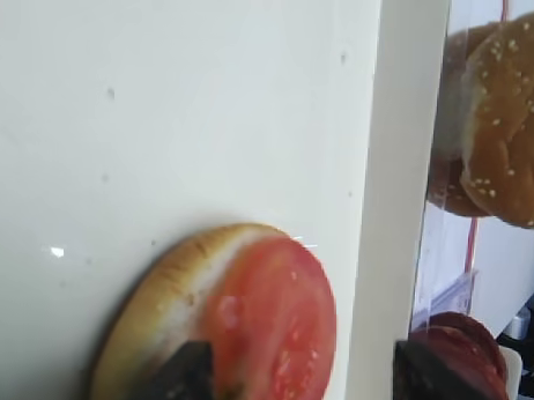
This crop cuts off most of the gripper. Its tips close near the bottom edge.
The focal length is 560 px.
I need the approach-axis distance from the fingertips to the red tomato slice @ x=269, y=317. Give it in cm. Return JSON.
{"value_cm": 2.7}

